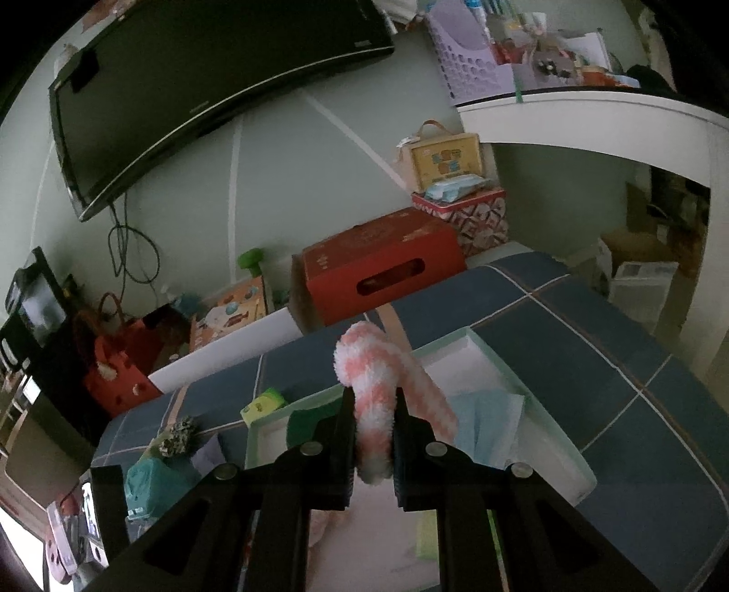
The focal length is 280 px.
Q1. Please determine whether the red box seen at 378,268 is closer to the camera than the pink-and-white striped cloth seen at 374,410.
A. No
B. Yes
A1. A.

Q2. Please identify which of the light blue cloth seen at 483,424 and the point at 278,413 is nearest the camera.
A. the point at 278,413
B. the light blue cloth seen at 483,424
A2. B.

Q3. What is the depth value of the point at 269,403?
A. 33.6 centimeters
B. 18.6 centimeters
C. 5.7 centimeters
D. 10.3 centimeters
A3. A.

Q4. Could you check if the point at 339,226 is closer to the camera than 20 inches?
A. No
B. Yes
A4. A.

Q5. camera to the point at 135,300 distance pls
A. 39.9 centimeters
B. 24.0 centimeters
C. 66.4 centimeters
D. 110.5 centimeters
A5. C.

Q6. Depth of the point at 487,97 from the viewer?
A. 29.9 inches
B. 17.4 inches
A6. B.

